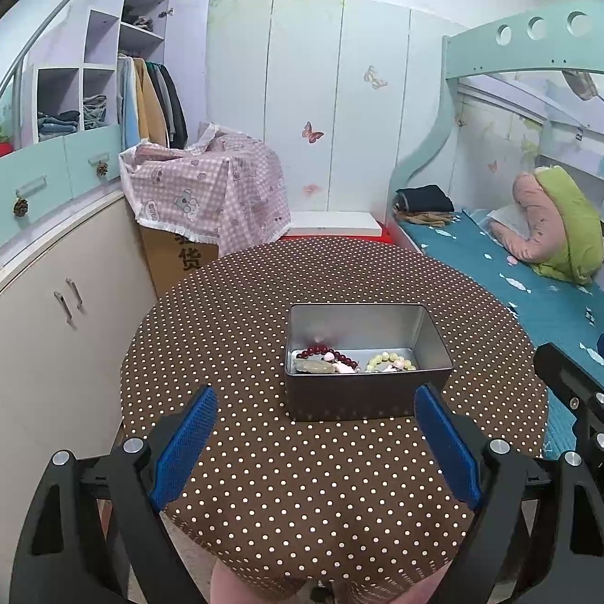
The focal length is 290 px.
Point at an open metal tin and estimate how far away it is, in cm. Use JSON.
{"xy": [366, 320], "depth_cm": 30.7}
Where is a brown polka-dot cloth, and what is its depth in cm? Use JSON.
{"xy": [243, 325], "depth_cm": 36.8}
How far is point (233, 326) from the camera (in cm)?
36.6
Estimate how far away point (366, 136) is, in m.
1.487
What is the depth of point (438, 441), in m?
0.082
